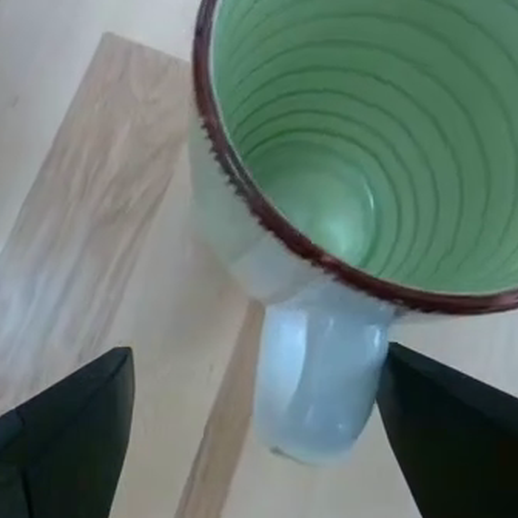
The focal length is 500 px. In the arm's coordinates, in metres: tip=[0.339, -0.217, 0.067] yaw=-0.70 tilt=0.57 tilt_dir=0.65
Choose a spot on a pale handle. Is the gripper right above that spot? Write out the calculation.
Pale handle: pixel (326, 372)
Spot straight below the gripper: (206, 374)
Offset right in the picture ~ 0.013 m
Offset up in the picture ~ -0.002 m
Picture right, in the arm's axes = (cos(yaw), sin(yaw)) = (cos(-0.70), sin(-0.70)) = (0.765, -0.644)
Picture up, in the arm's axes = (-sin(yaw), cos(yaw)) = (0.644, 0.765)
Move = offset right * picture right + offset up * picture up = 0.013 * (0.765, -0.644) + (-0.002) * (0.644, 0.765) = (0.009, -0.010) m
New position = tip + move = (0.339, -0.217) + (0.009, -0.010) = (0.348, -0.227) m
Length of the move = sqrt(0.009**2 + (-0.010)**2) = 0.013 m
Lined up (within 0.02 m)? 0.013 < 0.02, so yes
